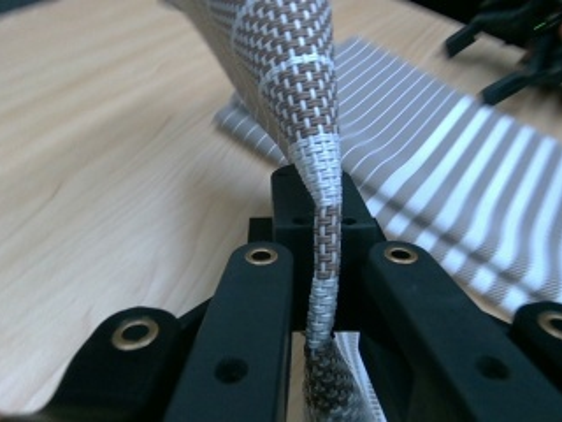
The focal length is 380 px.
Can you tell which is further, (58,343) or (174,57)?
(174,57)

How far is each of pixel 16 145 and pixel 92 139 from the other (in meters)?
0.054

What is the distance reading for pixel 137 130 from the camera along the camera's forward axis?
32.1cm

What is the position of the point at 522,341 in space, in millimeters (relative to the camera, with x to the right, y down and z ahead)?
(38, 21, 60)

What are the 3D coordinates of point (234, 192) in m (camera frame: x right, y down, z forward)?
(-0.036, -0.014, 0.294)

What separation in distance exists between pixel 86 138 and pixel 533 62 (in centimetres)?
43.9

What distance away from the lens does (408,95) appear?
407 mm

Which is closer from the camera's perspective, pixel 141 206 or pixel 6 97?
pixel 141 206

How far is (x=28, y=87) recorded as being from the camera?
33.7 cm

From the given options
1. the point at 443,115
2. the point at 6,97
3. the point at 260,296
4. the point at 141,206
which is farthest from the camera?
the point at 443,115

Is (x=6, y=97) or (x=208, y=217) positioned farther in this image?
(x=6, y=97)

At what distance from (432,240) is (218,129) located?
0.654 ft

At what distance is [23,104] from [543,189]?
1.526ft

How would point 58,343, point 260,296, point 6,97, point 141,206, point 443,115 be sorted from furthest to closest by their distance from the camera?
point 443,115 → point 6,97 → point 141,206 → point 58,343 → point 260,296

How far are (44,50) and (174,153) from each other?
19.6 centimetres

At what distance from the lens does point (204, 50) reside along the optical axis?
41.0 cm

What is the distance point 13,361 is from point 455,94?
455 millimetres

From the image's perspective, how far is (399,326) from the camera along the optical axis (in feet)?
0.211

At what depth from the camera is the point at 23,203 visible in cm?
26.2

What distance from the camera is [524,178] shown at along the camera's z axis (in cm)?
34.9

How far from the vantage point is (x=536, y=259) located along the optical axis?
0.269m

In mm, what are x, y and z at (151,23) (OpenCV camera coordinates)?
(-147, -213, 429)

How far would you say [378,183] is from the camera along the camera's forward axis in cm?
28.9
